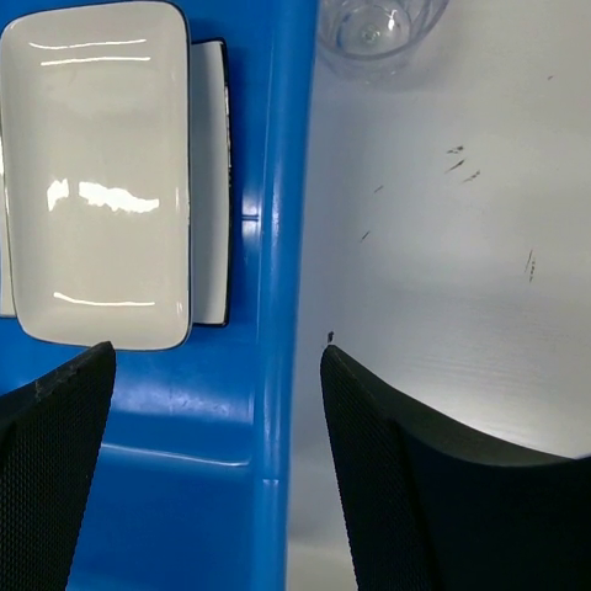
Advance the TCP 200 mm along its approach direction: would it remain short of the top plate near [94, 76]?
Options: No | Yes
Yes
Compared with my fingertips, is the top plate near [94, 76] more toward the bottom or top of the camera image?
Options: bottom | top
top
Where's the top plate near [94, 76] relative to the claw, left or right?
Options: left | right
left
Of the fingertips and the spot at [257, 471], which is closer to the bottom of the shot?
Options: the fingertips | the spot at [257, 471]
the spot at [257, 471]
